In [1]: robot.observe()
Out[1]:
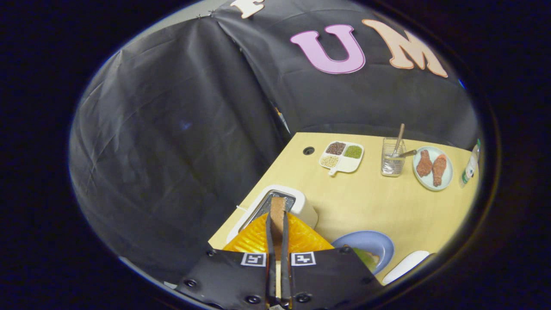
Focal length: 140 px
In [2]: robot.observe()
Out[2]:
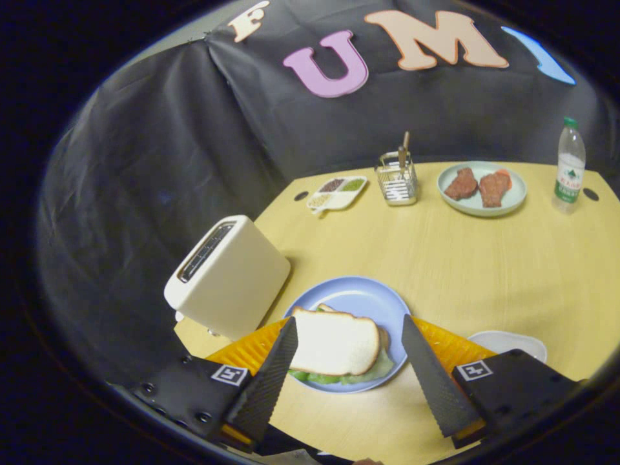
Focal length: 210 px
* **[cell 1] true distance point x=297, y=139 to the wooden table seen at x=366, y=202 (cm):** 53.1
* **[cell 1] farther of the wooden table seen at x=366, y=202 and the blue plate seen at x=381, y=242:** wooden table
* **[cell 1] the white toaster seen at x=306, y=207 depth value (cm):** 28.2
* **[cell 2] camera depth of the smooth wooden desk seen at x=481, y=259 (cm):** 25.0
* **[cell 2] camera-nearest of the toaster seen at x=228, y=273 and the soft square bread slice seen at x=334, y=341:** soft square bread slice
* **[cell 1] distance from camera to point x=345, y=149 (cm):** 53.0
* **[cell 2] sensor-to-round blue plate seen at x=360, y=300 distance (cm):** 29.7
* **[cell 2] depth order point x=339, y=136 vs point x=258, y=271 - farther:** point x=339, y=136
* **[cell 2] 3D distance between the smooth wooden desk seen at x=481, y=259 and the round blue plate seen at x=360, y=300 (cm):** 21.3
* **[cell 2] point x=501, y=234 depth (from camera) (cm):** 25.7
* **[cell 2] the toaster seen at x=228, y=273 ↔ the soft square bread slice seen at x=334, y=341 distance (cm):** 20.6
